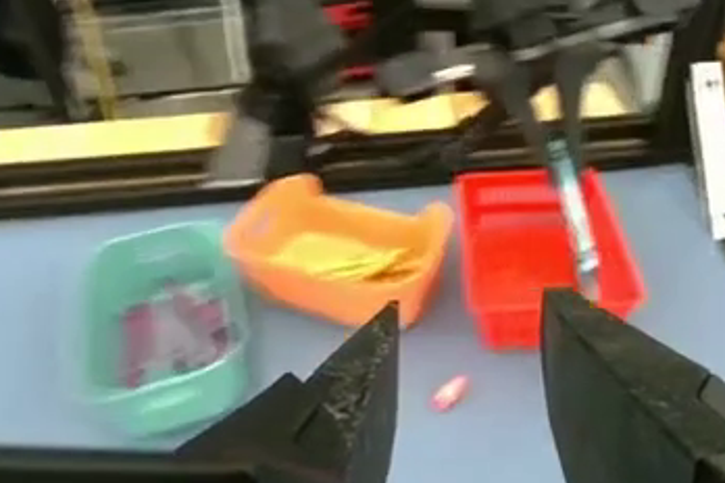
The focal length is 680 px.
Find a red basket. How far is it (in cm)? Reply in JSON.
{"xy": [511, 221], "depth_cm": 56.6}
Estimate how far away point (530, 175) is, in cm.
54.6
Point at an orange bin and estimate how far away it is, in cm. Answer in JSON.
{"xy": [290, 211], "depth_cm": 56.8}
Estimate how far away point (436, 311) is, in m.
0.51
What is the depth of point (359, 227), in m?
0.56
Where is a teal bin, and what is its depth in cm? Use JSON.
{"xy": [161, 280], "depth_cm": 53.5}
